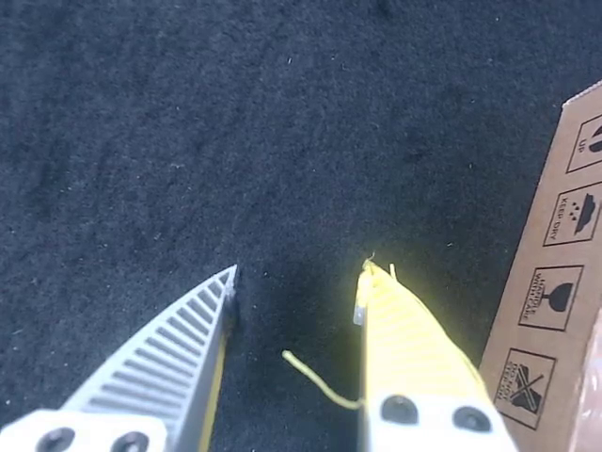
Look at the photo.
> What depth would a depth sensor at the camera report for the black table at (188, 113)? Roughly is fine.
17cm.
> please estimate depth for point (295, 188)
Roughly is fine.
Depth: 17cm.
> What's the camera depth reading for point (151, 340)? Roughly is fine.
It's about 10cm away.
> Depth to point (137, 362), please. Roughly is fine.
Depth: 9cm.
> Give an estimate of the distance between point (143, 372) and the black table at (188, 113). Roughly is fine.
My estimate is 11cm.
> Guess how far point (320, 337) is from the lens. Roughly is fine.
Around 17cm.
